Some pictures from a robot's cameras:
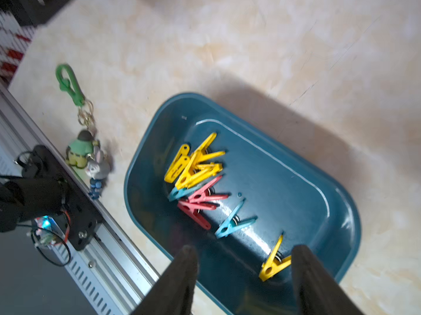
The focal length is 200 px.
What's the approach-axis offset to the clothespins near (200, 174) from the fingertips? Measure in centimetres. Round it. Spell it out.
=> Sixteen centimetres
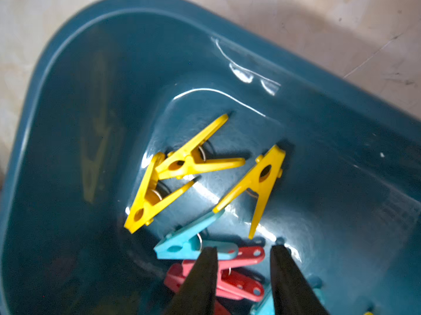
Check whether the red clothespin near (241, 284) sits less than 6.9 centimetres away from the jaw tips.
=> Yes
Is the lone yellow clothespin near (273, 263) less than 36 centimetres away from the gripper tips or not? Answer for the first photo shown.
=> Yes
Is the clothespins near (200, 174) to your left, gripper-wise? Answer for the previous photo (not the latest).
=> Yes
